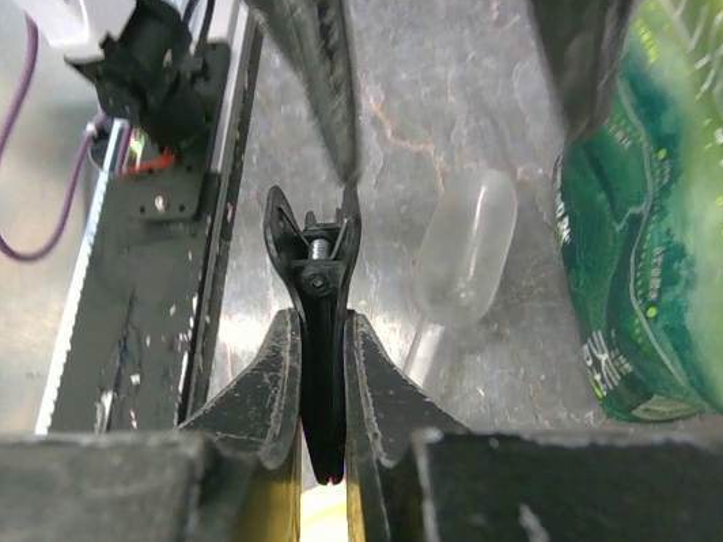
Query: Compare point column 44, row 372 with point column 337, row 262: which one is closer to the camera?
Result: Point column 337, row 262
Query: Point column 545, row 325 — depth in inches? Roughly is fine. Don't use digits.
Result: Seventeen inches
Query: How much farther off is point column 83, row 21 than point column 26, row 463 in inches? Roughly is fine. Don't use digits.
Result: Fourteen inches
